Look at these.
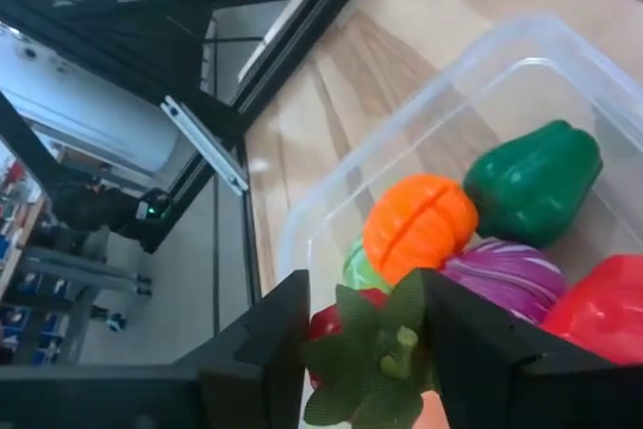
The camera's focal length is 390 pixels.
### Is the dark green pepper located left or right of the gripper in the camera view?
Right

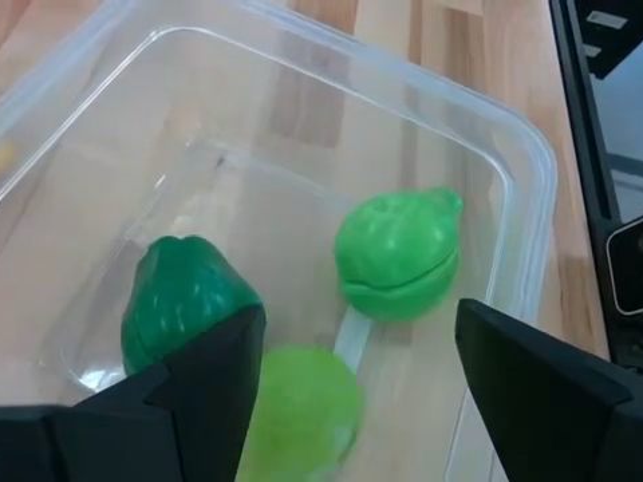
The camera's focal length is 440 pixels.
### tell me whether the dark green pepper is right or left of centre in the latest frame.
Left

